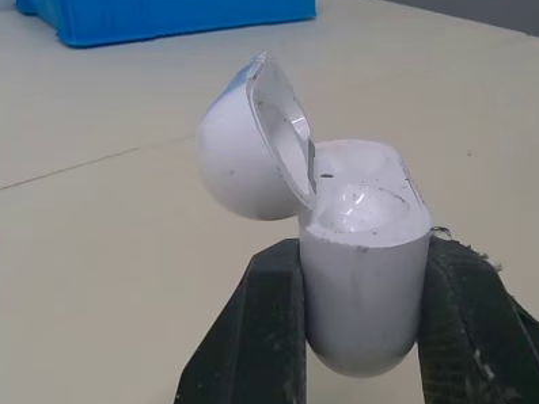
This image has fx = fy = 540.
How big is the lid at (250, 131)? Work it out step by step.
True size ≈ 2.2 cm
Edges: (236, 76), (272, 218)
Apparent size = √((272 - 236)² + (218 - 76)²) = 146 px
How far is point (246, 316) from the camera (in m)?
0.069
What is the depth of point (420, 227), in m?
0.079
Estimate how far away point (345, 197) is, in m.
0.082
